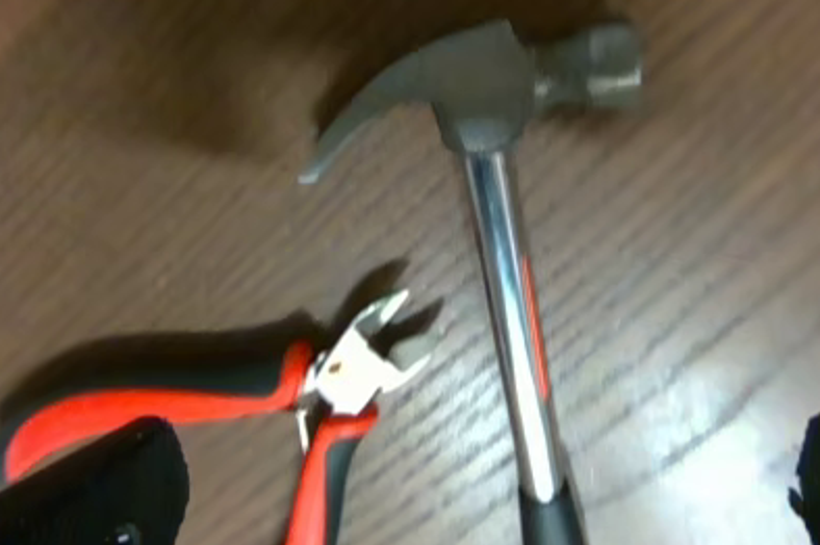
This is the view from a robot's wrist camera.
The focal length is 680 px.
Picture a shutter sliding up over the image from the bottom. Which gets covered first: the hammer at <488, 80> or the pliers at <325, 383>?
the pliers
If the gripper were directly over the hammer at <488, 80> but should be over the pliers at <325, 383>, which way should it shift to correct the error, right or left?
left
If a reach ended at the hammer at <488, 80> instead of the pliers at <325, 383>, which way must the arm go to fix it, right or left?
left
